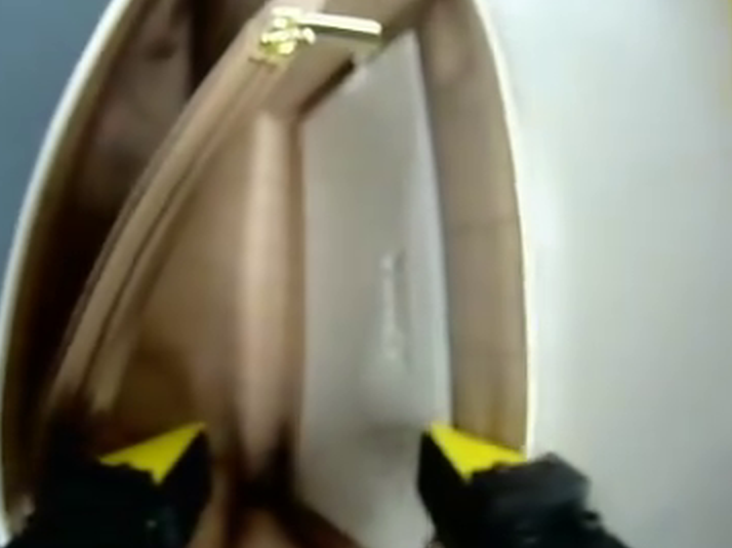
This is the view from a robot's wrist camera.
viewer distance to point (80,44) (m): 0.150
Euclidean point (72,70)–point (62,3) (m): 0.044
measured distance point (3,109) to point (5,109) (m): 0.001
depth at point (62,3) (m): 0.145
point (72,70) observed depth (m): 0.149
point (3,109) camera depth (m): 0.134
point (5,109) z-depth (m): 0.135
